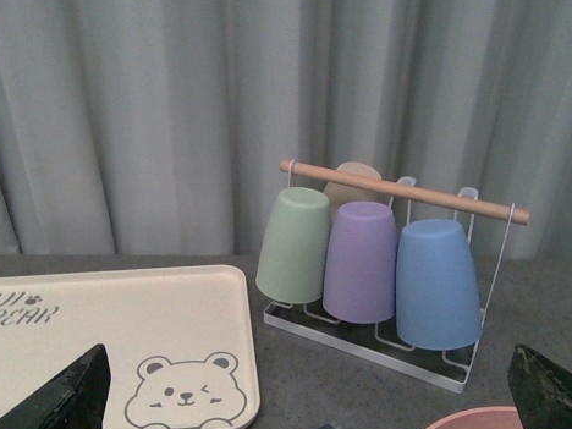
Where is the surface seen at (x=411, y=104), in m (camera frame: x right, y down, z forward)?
(0.167, -0.146, 0.672)

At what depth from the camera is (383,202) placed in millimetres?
512

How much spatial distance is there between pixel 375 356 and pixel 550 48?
16.98 inches

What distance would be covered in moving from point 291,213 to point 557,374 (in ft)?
1.300

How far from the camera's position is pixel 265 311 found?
0.567 m

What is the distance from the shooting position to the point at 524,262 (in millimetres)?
708

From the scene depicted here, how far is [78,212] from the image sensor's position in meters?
0.658

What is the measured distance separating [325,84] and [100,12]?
11.18 inches

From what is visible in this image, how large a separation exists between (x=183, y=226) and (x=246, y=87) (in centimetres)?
20.7

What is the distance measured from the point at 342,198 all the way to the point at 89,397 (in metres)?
0.451

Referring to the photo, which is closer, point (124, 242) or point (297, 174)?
point (297, 174)

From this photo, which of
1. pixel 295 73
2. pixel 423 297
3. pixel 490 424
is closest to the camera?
pixel 490 424

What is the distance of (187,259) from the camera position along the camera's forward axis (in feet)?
2.265

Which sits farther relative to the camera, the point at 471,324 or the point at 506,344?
the point at 506,344

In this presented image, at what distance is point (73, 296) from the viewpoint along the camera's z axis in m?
0.603

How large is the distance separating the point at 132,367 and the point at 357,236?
26.8cm

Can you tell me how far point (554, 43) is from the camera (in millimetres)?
616

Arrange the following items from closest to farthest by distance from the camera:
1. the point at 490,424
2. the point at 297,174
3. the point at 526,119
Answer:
1. the point at 490,424
2. the point at 297,174
3. the point at 526,119

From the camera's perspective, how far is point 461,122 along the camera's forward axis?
643mm

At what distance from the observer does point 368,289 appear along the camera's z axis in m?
0.462

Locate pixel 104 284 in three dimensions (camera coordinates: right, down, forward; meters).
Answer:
(-0.242, 0.093, 0.631)

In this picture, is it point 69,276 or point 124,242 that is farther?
point 124,242

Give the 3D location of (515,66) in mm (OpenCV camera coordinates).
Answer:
(290, -187, 645)
